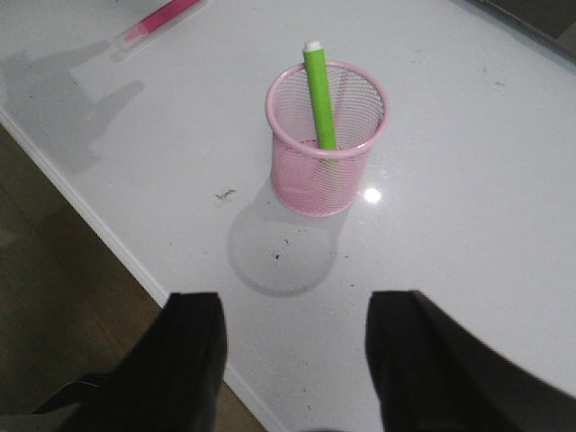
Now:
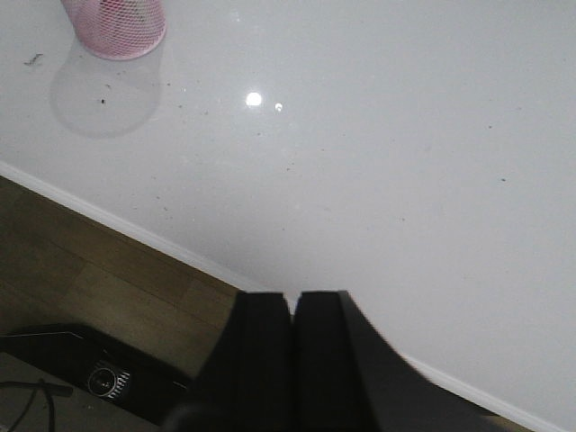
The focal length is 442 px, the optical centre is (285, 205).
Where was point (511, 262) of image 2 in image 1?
out of view
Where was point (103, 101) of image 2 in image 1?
[277, 256]
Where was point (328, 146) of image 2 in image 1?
hidden
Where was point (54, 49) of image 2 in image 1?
[246, 189]
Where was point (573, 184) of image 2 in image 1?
out of view
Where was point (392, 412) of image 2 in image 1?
on the gripper
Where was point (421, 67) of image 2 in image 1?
out of view
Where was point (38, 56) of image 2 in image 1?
[230, 191]
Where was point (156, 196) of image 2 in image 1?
[302, 385]
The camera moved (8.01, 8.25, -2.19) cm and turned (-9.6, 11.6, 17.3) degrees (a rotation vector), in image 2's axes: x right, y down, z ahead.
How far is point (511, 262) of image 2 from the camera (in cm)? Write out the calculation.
Match in image 1: out of view, so can't triangulate
Estimated depth ≈ 36.3 cm
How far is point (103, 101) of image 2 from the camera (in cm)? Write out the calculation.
Match in image 1: (277, 256)
Lens distortion: small
Corrected for the turn = (277, 256) rotated by (9.6, -11.6, -17.3) degrees = (192, 197)
Shift in y = 197 - 101 = 96 px
Pixels from centre = 197 - 205 = -8 px
Depth = (focal length · move down - pixels from centre · move ahead) / shift = (442 · 8.25 - (-8) · (-2.19)) / 96 = (3646.5 - 17.52) / 96 = 3628.98 / 96 = 37.8 cm
